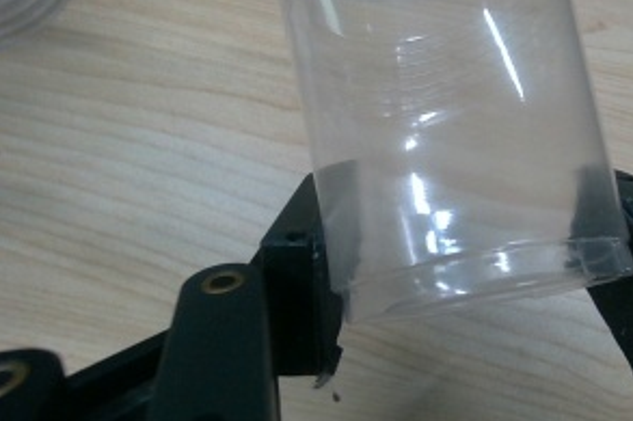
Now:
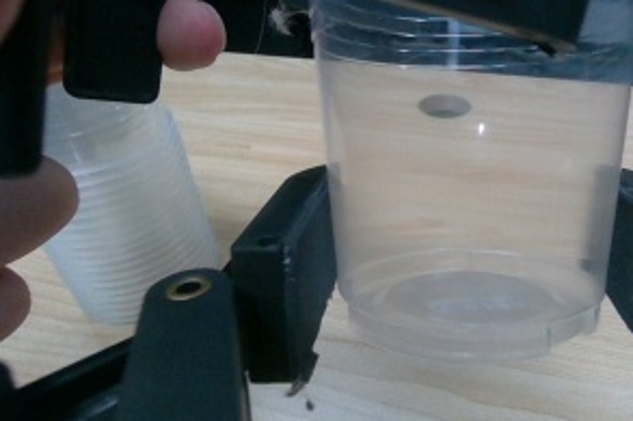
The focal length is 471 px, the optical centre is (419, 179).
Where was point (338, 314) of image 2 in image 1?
[227, 64]
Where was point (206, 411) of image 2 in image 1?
on the gripper
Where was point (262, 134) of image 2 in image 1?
out of view
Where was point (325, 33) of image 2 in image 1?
moved
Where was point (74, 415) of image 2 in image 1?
on the gripper
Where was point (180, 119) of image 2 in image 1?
out of view
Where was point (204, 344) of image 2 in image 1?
on the gripper
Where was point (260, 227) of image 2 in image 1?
on the gripper
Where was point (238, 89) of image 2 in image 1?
out of view
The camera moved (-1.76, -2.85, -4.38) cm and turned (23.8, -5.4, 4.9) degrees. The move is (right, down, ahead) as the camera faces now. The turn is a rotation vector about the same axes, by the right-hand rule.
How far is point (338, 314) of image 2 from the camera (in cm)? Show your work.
In image 1: (227, 64)
Lens distortion: small
Corrected for the turn = (227, 64) rotated by (-23.8, 5.4, -4.9) degrees = (278, 278)
Disparity in x = 278 - 338 = -60 px
Pixels from centre = 278 - 419 = -141 px
Depth = (focal length * move right - pixels from centre * move ahead) / disparity = (471 * (-1.76) - (-141) * (-4.38)) / (-60) = (-828.96 - 617.58) / (-60) = -1446.54 / (-60) = 24.1 cm
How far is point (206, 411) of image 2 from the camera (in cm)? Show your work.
In image 1: it moves with the camera, so can't triangulate
Estimated depth: about 5.0 cm
